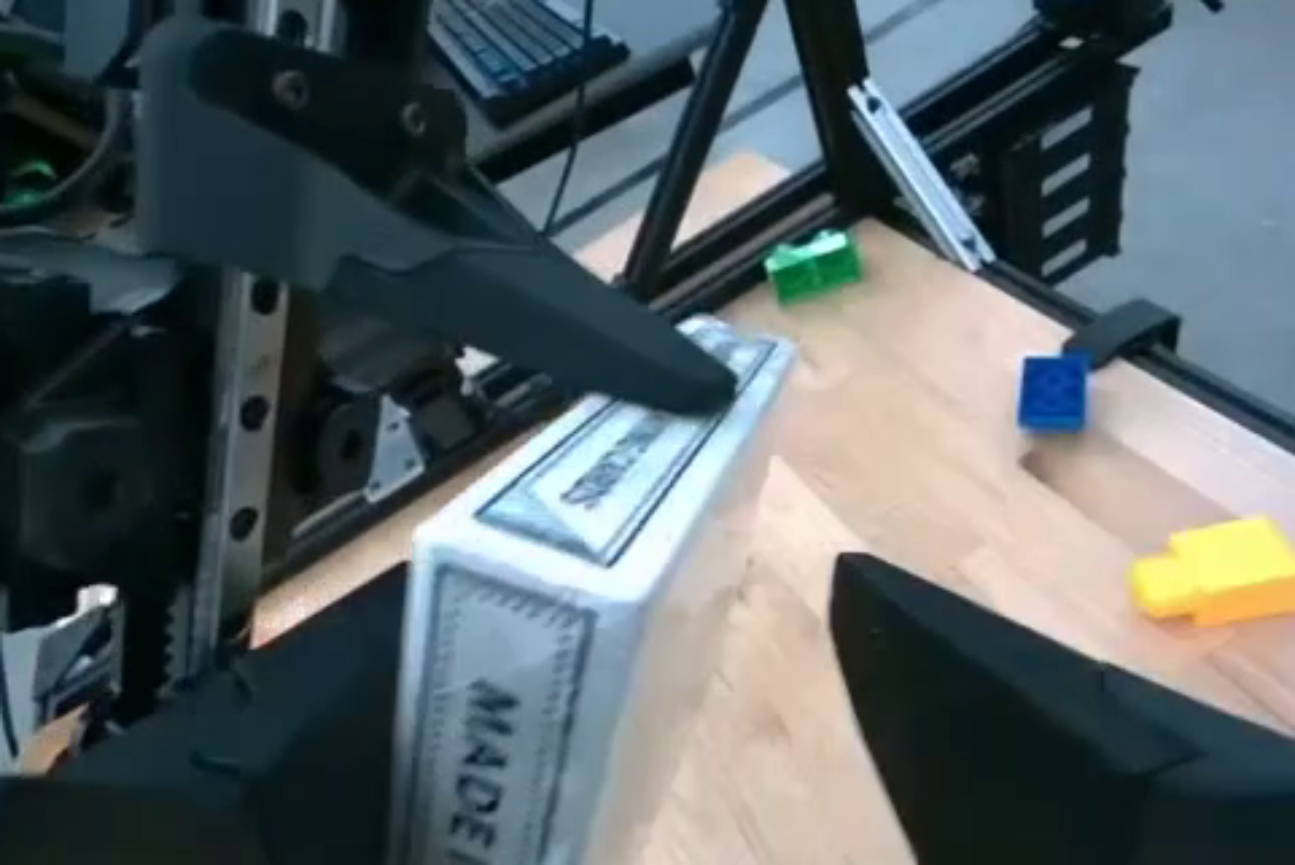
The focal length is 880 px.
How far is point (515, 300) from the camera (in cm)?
10.7
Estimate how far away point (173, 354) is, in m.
0.14
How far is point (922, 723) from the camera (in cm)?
8.4
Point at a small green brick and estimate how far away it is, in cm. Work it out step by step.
Position in the image: (814, 265)
Endpoints: (771, 278), (855, 250)
Size in pixels = √((855 − 771)² + (278 − 250)²) = 89 px
True size ≈ 6.1 cm
Depth = focal length × true size / size in pixels = 880 × 6.1 / 89 = 60.3 cm
